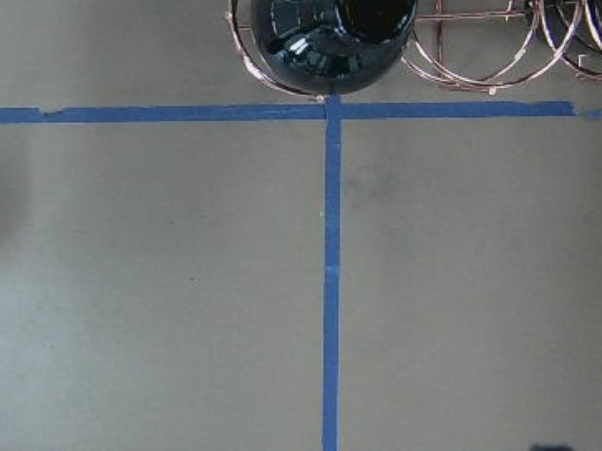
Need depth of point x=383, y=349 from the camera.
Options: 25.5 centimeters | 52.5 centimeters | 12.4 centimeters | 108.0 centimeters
52.5 centimeters
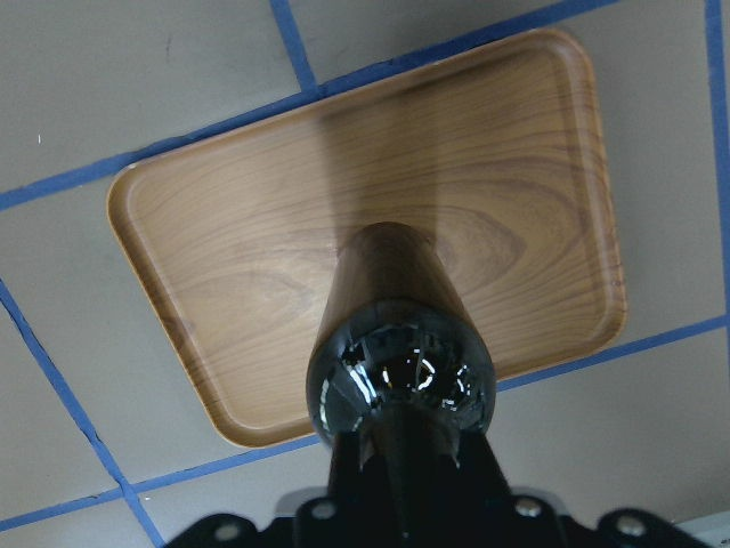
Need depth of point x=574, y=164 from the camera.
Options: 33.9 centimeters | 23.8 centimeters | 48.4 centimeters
33.9 centimeters
